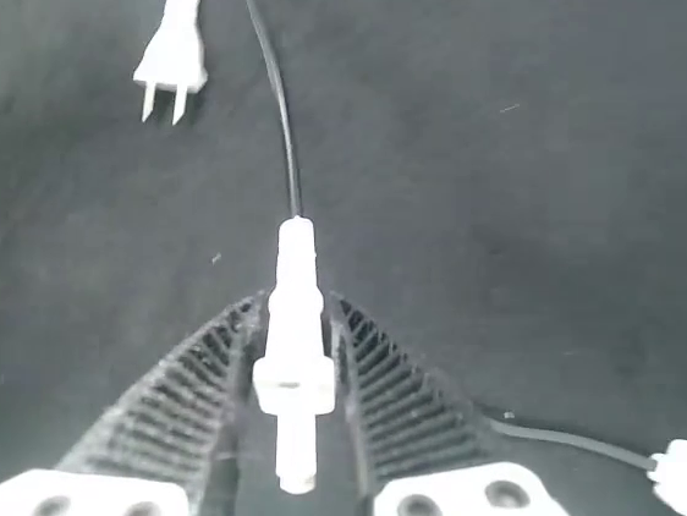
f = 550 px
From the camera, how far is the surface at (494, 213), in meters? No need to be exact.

0.23 m

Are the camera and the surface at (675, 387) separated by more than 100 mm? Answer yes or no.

yes

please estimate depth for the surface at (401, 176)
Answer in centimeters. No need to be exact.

23 cm

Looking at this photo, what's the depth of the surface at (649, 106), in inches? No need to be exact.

9 in

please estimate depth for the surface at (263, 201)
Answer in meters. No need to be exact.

0.23 m

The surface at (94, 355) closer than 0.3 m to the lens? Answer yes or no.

yes

